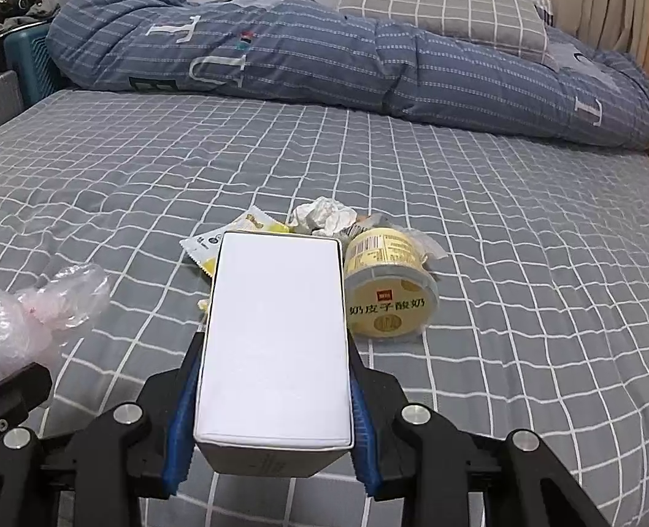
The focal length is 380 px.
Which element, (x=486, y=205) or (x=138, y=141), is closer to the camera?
(x=486, y=205)

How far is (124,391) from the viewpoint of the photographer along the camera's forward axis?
24.2 cm

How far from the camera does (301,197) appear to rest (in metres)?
0.484

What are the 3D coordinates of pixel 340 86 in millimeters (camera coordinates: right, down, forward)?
(44, -395, 782)

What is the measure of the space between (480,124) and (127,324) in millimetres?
848

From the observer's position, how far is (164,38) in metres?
0.774

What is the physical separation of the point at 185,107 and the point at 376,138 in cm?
44.4

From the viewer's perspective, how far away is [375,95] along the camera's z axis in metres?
0.793

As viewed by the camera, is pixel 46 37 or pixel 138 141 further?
pixel 46 37

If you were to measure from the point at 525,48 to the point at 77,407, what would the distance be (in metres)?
1.111

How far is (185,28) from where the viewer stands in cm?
76.3

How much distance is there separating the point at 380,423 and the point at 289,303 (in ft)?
0.143

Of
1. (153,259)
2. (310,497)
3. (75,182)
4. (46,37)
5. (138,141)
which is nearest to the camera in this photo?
(310,497)

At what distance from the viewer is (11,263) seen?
32.1cm

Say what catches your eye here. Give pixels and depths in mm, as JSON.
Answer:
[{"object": "yellow yogurt cup", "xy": [387, 293], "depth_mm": 284}, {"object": "white carton box", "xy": [279, 336], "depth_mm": 101}, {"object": "crumpled white tissue", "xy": [324, 215], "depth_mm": 400}]

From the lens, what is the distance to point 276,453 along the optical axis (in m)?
0.086

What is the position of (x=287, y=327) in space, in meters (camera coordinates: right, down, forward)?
(-0.010, 0.018, 0.103)

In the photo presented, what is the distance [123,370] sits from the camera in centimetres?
25.5
